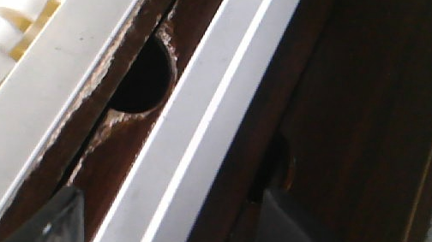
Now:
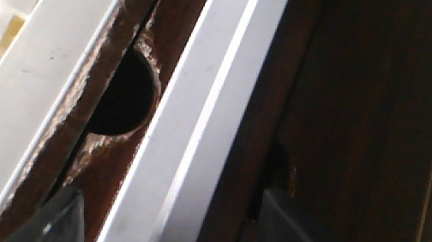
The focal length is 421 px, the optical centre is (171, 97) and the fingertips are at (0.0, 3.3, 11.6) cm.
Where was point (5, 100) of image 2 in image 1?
[38, 73]
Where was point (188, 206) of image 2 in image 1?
[194, 181]
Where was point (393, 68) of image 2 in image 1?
[394, 74]
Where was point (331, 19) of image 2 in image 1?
[338, 23]
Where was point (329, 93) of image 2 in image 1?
[331, 92]
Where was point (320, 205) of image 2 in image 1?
[315, 194]
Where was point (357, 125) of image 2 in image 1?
[355, 123]
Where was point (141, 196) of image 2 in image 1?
[153, 169]
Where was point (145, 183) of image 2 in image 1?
[157, 158]
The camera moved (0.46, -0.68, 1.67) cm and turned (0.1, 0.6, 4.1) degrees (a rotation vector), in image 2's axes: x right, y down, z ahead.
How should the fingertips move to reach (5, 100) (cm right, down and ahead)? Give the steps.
In image 1: (38, 73)
Lens distortion: small
Corrected for the turn = (38, 73) rotated by (-0.1, -0.6, -4.1) degrees = (32, 83)
Shift in x = 32 - 5 = 27 px
Pixels from centre = 32 - 171 = -139 px
Depth = (focal length * move right - pixels from centre * move ahead) / shift = (421 * 0.46 - (-139) * 1.67) / 27 = (193.66 - (-232.13)) / 27 = 425.79 / 27 = 15.8 cm
Right of the camera = (x - centre x) * depth / focal length = (5 - 171) * 15.8 / 421 = -6.2 cm
Down from the camera = (y - centre y) * depth / focal length = (100 - 97) * 15.8 / 421 = 0.1 cm
From the fingertips = (right, down, depth) - fingertips = (-6.2, 0.1, 15.8) - (0.0, 3.3, 11.6) = (-6.2, -3.2, 4.2) cm
Would the fingertips close on that exact spot? no
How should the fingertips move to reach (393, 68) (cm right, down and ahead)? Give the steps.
In image 1: (394, 74)
Lens distortion: small
Corrected for the turn = (394, 74) rotated by (-0.1, -0.6, -4.1) degrees = (386, 59)
Shift in y = 59 - 68 = -9 px, too small to triangulate
Depth by eye ≈ 22.8 cm
Right of the camera = (x - centre x) * depth / focal length = (393 - 171) * 22.8 / 421 = 12.0 cm
Down from the camera = (y - centre y) * depth / focal length = (68 - 97) * 22.8 / 421 = -1.6 cm
From the fingertips = (right, down, depth) - fingertips = (12.0, -1.6, 22.8) - (0.0, 3.3, 11.6) = (12.0, -4.9, 11.2) cm
Would the fingertips close on that exact spot? no
